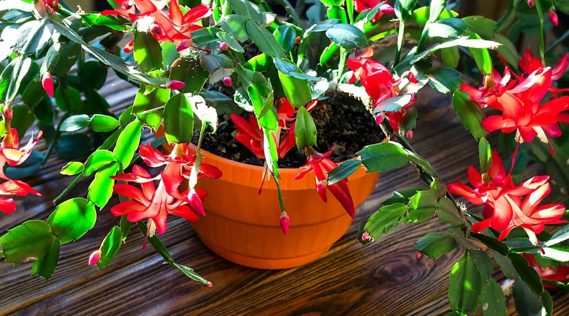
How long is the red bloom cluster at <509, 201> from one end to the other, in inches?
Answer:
3.0
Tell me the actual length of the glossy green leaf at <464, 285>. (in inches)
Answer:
1.4
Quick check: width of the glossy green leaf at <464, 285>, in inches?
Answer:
0.8
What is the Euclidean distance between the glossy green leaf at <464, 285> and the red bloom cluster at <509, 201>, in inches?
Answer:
2.3
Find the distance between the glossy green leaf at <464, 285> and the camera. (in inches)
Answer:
21.7
